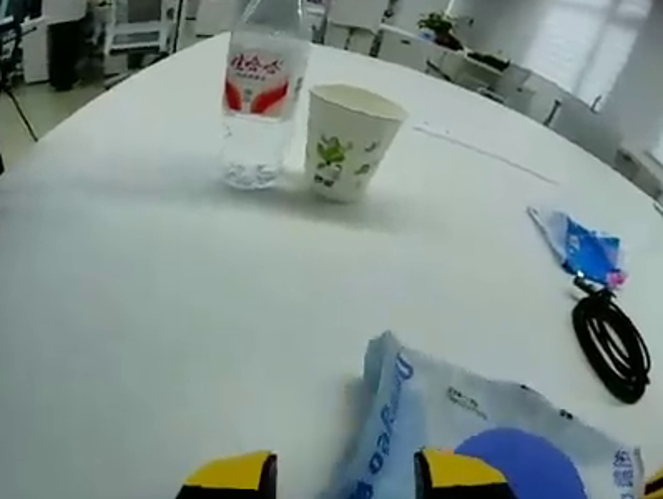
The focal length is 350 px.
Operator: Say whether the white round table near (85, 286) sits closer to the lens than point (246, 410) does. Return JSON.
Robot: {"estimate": false}
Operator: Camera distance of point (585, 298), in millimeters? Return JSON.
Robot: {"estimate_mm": 265}
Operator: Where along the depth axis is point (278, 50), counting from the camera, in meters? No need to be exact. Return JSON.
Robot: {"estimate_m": 0.20}
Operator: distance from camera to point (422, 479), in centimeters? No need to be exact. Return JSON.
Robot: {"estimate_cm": 8}
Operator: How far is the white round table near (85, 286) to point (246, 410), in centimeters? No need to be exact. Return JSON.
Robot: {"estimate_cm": 12}
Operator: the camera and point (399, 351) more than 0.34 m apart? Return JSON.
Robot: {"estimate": false}
